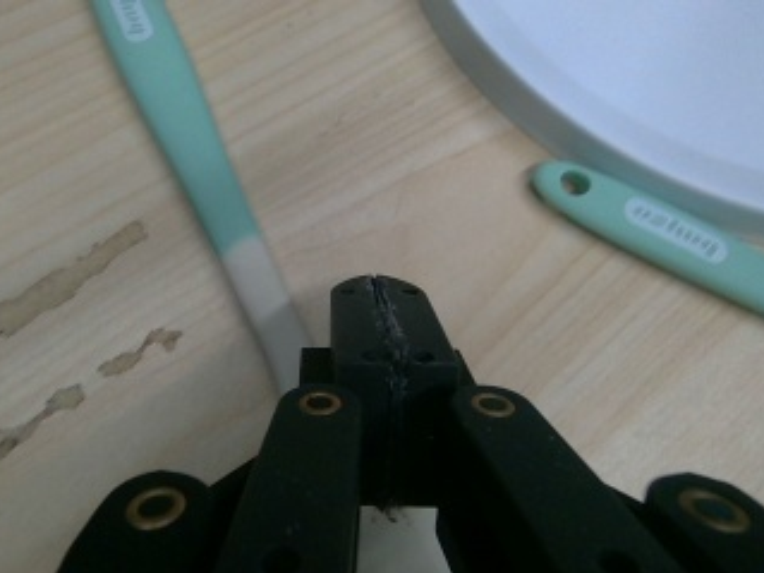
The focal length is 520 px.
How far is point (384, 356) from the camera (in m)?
0.078
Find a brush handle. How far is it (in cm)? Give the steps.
Position in the image: (635, 221)
Endpoints: (676, 274), (702, 220)
Apparent span = √((702 - 676)² + (274 - 220)²) = 60 px
True span ≈ 1.4 cm
Distance = focal length × true span / apparent span = 520 × 1.4 / 60 = 12.1 cm
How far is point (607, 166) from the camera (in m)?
0.124
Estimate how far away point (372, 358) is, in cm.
7.8
